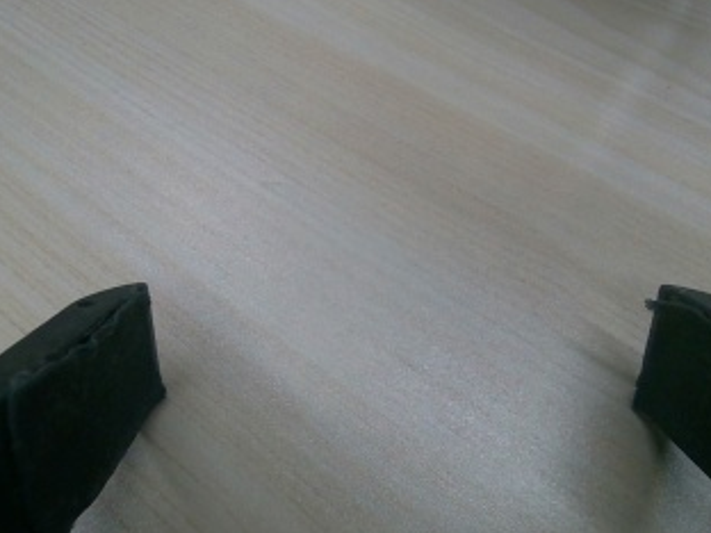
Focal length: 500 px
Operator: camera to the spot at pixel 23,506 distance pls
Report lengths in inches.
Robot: 2.2 inches
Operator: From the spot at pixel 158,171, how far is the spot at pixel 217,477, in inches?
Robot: 2.9 inches
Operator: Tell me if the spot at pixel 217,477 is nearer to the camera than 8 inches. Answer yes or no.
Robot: yes
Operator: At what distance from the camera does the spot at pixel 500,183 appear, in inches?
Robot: 4.7 inches
